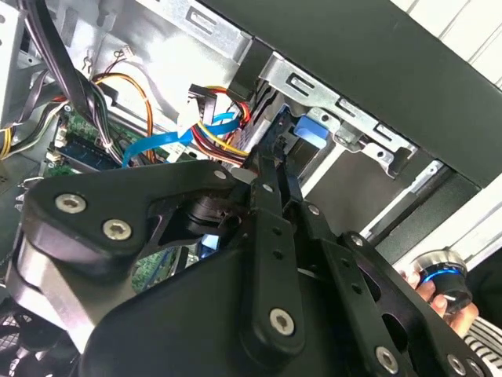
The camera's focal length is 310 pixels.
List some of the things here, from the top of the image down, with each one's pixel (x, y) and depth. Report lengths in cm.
- black cable bundle: [35, 91], 21.8 cm
- black cable bundle: [87, 100], 21.8 cm
- green circuit board: [77, 125], 30.8 cm
- blue plastic latch: [307, 129], 14.9 cm
- black cable bundle: [35, 133], 31.0 cm
- blue flat cable: [145, 144], 19.1 cm
- green circuit board: [55, 170], 33.4 cm
- green circuit board: [148, 272], 41.5 cm

